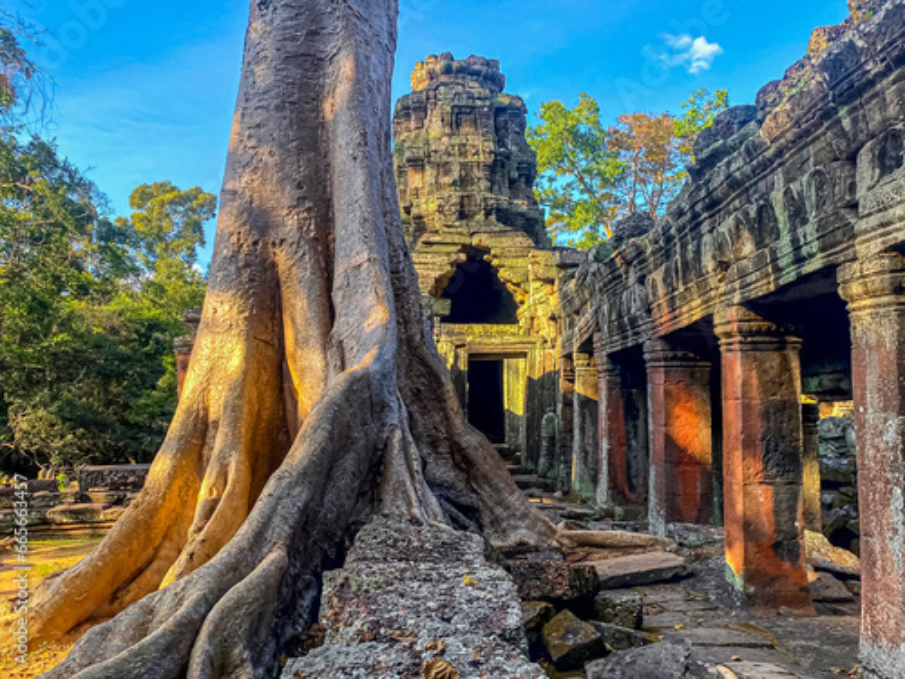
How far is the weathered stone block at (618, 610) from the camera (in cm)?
362.9
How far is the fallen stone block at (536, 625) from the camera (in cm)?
310.0
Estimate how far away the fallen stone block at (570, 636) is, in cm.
303.9
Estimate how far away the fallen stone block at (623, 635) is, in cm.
334.4
